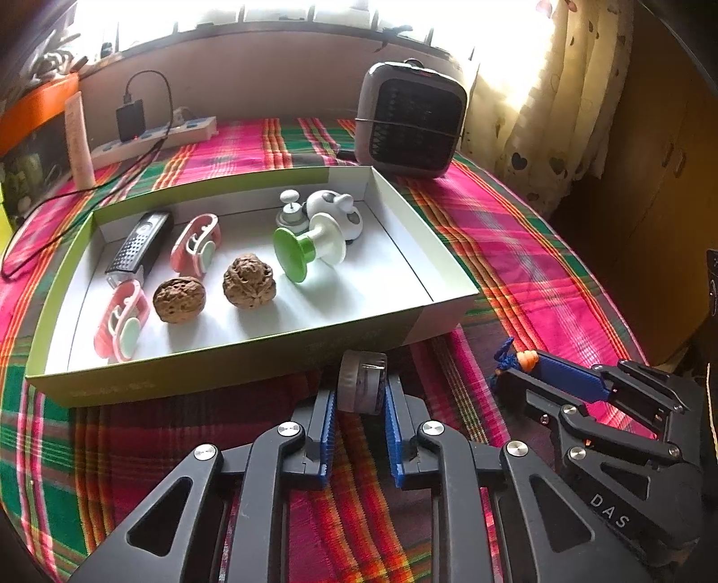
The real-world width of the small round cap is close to 0.019 m.
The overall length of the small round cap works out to 0.027 m.
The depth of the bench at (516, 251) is 0.235 m.
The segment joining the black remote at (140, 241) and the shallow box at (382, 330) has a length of 0.157 m.
